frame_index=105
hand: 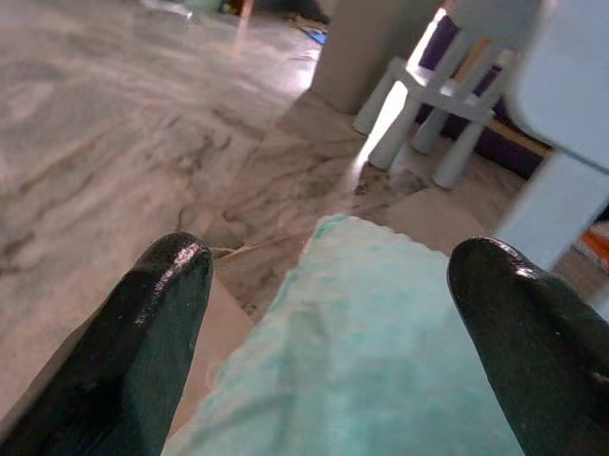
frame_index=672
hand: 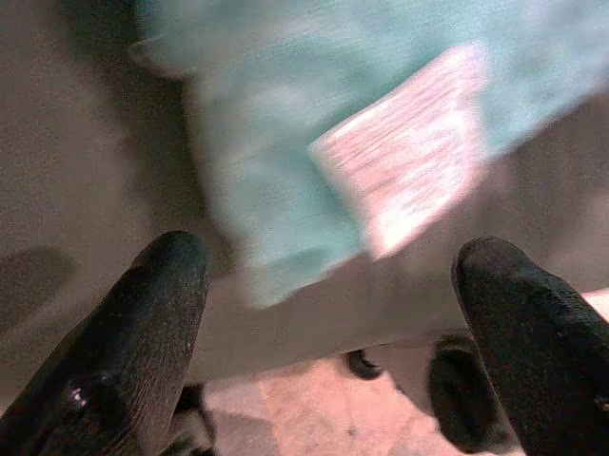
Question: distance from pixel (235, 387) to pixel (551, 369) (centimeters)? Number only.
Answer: 62.6

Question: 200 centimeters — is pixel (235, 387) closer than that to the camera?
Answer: yes

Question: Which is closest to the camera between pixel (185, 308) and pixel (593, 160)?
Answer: pixel (185, 308)

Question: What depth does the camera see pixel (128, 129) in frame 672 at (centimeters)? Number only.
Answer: 14.4

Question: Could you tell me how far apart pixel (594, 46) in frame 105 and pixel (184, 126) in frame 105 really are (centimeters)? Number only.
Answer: 89.0

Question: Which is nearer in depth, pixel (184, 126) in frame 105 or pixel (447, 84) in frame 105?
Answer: pixel (184, 126) in frame 105

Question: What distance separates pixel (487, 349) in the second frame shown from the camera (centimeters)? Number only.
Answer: 8.4

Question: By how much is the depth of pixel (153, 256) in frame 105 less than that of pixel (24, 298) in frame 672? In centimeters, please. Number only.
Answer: 6.0

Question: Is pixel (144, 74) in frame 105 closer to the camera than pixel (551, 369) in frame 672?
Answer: no

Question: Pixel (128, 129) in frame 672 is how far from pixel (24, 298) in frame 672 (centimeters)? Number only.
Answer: 7.5

